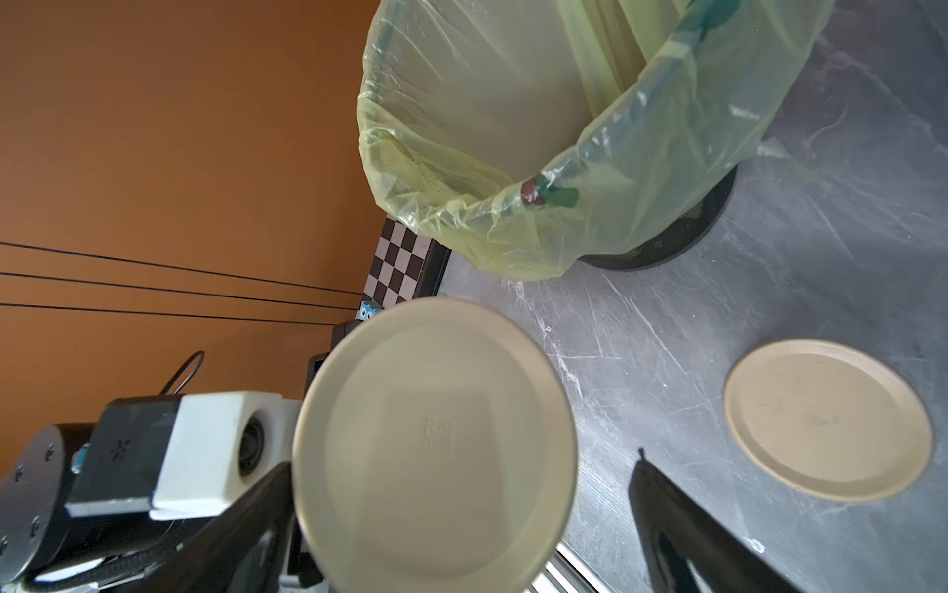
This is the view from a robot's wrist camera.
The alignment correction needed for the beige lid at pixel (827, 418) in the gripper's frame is 201 millimetres right and 55 millimetres down.
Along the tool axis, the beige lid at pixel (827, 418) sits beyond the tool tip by 74 millimetres.
